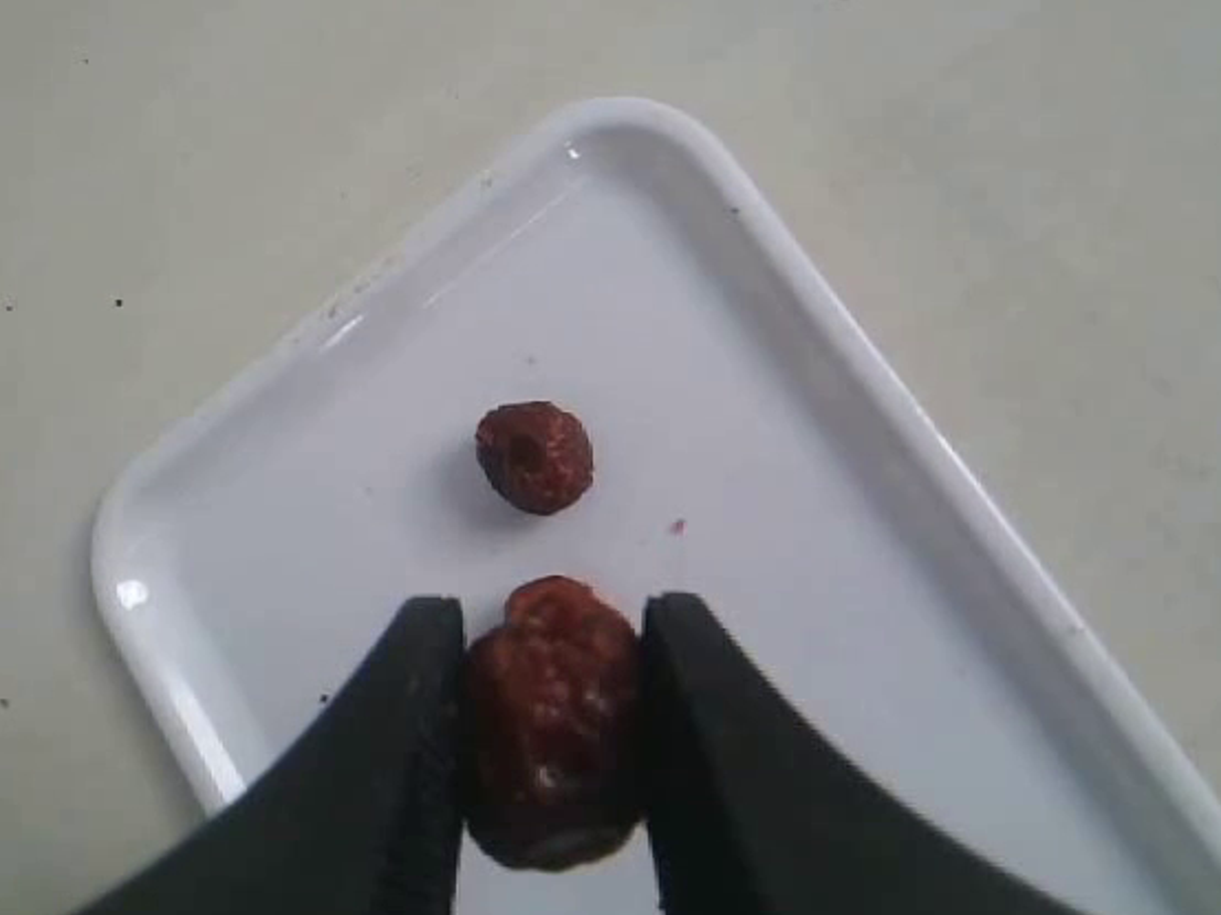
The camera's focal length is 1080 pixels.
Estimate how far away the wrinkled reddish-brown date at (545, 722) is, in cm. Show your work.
True size ≈ 1.6 cm
Edges: (468, 724), (638, 721)
Apparent size = √((638 - 468)² + (724 - 721)²) = 170 px
Distance = focal length × true size / apparent size = 1080 × 1.6 / 170 = 10.2 cm
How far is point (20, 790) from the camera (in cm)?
30.6
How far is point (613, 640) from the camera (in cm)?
10.7
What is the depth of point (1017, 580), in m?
0.215
